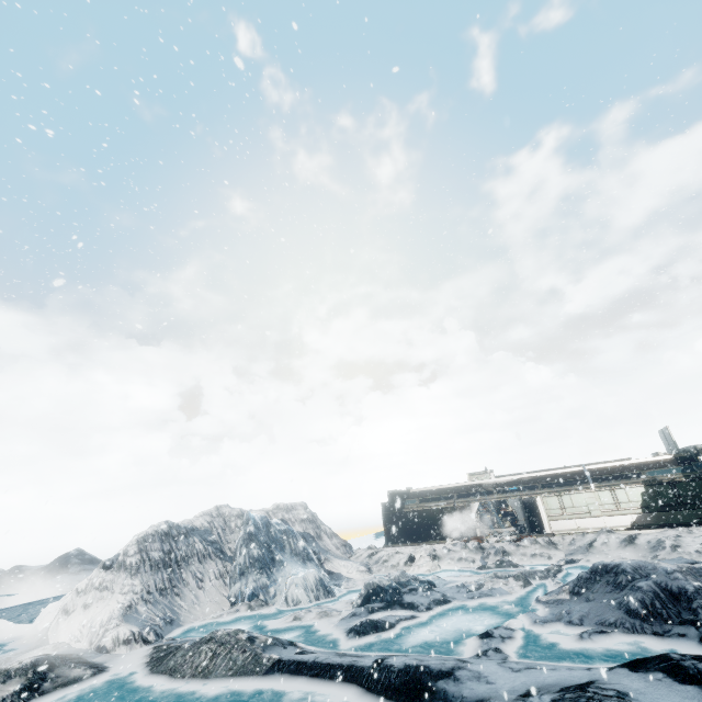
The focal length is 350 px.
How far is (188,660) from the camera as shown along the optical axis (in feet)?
40.9

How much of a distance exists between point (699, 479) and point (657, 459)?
12.4 feet

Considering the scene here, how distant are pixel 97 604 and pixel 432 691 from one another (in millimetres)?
18405

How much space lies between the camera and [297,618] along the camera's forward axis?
16891 mm

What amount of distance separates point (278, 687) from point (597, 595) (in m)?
12.1

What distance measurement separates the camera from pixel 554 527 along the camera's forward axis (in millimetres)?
27312

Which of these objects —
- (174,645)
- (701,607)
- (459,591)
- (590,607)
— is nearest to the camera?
(701,607)

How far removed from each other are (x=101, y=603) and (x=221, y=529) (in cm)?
969

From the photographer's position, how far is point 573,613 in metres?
13.0

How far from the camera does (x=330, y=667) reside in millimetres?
10977

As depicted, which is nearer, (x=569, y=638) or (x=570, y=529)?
(x=569, y=638)

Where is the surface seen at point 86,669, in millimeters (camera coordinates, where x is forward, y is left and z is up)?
(13266, 10011, -12043)

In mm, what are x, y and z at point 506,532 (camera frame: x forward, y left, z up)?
(29391, -12996, -15200)

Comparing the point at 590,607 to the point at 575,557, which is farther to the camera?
the point at 575,557

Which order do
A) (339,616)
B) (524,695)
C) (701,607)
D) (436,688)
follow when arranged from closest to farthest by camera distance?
(524,695), (436,688), (701,607), (339,616)

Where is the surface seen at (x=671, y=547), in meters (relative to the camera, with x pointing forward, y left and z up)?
(19.95, -18.24, -11.19)

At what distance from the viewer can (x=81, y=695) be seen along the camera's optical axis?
1195 centimetres

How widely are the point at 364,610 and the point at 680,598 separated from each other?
39.6 ft

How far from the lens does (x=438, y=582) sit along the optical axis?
20.5 m

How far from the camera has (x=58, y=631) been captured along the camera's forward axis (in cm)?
1773

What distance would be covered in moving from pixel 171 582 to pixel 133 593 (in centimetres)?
230

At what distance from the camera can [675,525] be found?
24.0m
